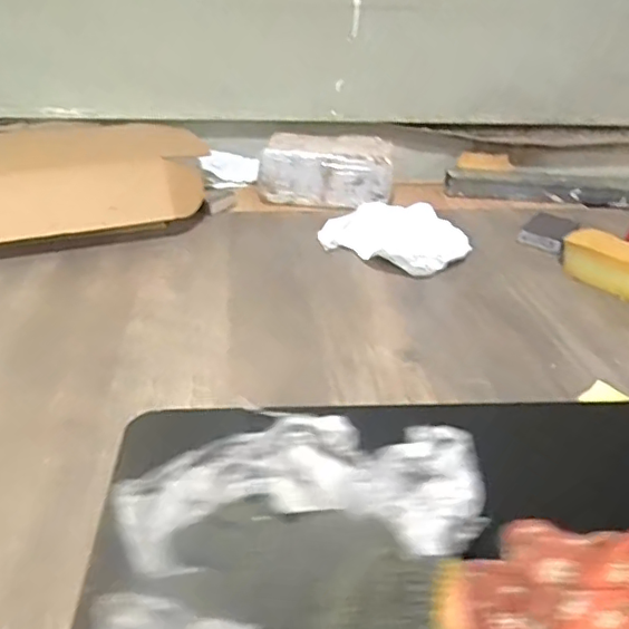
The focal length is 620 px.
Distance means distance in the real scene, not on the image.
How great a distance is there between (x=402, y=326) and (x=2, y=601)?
1.667 feet

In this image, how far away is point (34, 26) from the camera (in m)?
1.15

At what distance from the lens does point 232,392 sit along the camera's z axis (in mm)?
672

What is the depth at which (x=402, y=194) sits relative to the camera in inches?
47.51

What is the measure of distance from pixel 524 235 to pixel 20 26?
97.7 centimetres

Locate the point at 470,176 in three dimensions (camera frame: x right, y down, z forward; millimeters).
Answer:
(300, -266, 1202)

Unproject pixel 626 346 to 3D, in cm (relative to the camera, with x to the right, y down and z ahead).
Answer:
(37.9, 3.9, 75.6)

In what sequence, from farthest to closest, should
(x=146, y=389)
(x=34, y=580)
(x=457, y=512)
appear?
(x=146, y=389), (x=34, y=580), (x=457, y=512)

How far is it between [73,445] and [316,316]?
0.34m

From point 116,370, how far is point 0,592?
282 millimetres

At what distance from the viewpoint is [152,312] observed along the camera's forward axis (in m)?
0.81

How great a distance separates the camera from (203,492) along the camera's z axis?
1.318 feet

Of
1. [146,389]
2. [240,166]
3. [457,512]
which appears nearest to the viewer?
[457,512]

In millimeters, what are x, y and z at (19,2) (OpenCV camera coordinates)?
(-532, -562, 1123)

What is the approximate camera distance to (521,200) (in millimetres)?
1162

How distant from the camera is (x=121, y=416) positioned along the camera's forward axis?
630 mm

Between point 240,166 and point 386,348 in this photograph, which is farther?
point 240,166

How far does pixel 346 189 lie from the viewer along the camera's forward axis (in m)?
1.10

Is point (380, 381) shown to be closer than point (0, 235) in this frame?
Yes

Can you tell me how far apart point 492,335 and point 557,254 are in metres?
0.27

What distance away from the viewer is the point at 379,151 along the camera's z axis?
43.54 inches

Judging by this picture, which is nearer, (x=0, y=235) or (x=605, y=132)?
(x=0, y=235)

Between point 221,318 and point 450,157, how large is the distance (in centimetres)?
67.9
